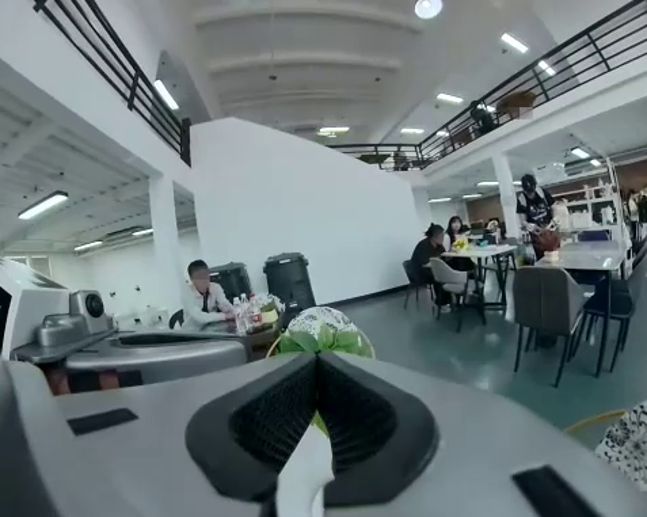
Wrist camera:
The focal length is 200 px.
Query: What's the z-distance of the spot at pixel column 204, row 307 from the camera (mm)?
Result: Its depth is about 1592 millimeters.
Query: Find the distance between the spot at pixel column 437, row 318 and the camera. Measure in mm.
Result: Somewhere near 2265 millimeters.
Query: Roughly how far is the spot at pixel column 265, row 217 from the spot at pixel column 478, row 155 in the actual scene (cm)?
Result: The distance is about 452.2 centimeters.
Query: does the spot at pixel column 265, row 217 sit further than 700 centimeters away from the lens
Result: no
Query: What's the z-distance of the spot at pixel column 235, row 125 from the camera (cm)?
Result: 289.6 centimeters or so.
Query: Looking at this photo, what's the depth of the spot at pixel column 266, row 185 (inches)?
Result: Roughly 120.2 inches from the viewpoint.
